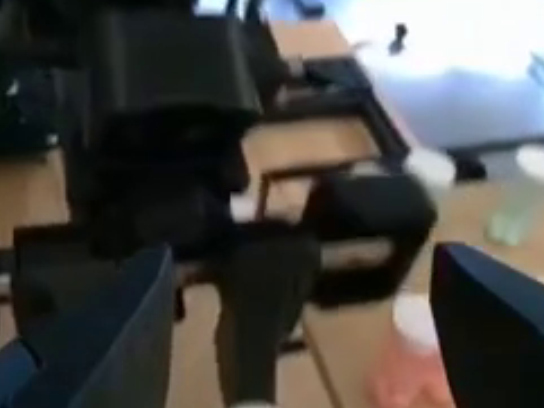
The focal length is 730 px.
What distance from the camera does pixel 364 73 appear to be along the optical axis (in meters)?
0.782

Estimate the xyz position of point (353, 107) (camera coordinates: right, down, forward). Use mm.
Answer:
(82, -100, 750)

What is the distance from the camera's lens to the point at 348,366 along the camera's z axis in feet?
1.213

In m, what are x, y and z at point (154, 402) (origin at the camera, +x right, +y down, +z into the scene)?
(-0.015, 0.024, 0.092)

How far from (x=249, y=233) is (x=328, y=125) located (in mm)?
517

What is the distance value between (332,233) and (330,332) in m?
0.134

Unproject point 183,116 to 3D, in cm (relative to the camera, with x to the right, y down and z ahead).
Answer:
(-2.5, -2.5, 20.5)

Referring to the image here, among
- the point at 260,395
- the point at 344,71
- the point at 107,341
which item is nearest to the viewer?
the point at 107,341

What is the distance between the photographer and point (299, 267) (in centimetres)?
23.4

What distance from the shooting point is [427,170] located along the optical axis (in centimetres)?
39.1

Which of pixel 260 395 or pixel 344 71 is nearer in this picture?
pixel 260 395

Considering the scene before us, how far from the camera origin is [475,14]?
2745 millimetres

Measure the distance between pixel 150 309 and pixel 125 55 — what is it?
127mm

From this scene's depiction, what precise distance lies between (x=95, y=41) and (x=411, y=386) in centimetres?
22.3

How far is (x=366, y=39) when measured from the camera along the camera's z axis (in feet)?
8.287

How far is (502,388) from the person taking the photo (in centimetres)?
8.7

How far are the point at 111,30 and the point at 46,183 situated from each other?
0.457 metres

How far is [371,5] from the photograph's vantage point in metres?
2.696

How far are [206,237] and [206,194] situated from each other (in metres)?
0.015

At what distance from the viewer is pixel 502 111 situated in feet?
7.562

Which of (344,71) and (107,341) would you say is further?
(344,71)

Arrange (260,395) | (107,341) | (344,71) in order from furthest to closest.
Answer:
1. (344,71)
2. (260,395)
3. (107,341)
